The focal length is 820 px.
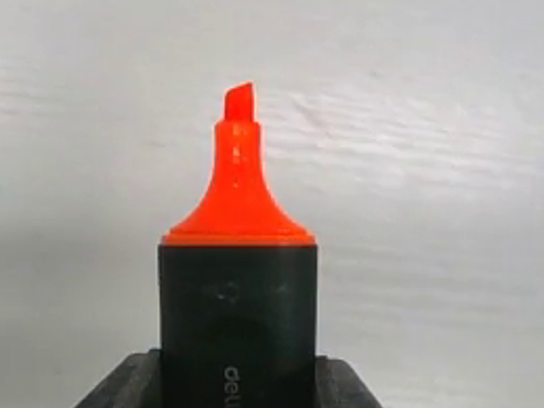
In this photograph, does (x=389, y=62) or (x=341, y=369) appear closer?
(x=341, y=369)

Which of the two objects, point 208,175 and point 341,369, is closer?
point 341,369

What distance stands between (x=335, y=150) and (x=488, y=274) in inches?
2.34

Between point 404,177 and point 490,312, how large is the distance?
48 mm

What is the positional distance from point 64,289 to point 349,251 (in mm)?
77

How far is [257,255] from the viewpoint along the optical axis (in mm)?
128

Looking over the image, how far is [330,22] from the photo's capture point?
0.223m

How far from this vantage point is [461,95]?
0.235 metres

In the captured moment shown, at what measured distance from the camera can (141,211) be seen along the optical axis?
211mm

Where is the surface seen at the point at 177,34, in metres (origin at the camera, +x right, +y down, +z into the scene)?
(-0.024, -0.042, 0.212)

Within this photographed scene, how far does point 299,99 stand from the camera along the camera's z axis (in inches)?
8.72

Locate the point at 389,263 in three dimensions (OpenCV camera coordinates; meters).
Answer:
(0.033, 0.017, 0.230)

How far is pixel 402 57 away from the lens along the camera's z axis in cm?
22.9

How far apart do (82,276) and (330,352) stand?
0.071 meters

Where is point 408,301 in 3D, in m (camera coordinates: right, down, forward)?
(0.039, 0.028, 0.232)

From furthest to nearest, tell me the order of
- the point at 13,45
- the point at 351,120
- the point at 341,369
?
the point at 351,120, the point at 13,45, the point at 341,369

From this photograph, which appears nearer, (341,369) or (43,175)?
(341,369)

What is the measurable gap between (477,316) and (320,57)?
0.087m

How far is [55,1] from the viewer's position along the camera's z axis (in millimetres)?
204

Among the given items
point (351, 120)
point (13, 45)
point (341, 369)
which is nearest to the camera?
point (341, 369)

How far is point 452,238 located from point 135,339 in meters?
0.094

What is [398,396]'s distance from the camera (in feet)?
0.761

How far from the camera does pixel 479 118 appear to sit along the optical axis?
9.31 inches
